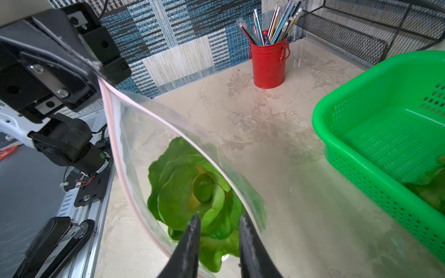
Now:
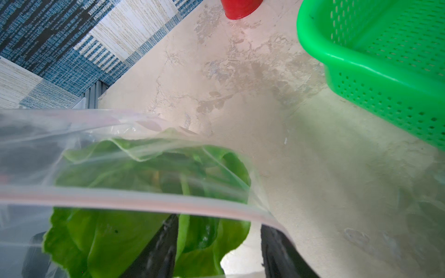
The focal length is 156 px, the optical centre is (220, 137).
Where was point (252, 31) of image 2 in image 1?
[273, 100]
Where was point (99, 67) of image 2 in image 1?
[137, 85]
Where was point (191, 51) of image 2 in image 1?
[222, 98]
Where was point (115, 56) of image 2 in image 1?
[153, 81]
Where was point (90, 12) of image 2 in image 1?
[149, 47]
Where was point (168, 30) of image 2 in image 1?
[202, 75]
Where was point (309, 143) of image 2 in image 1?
[308, 195]
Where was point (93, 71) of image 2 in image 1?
[130, 87]
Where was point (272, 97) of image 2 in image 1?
[283, 153]
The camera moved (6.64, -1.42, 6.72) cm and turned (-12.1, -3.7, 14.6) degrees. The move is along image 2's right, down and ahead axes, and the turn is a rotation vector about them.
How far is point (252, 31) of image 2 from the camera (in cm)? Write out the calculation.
In image 1: (273, 100)
Lens distortion: small, but non-square pixels can throw off triangulation
Estimated depth ~ 32.2 cm
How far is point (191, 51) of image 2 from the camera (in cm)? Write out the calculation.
In image 1: (222, 98)
Lens distortion: small, but non-square pixels can throw off triangulation
Estimated depth ~ 38.8 cm
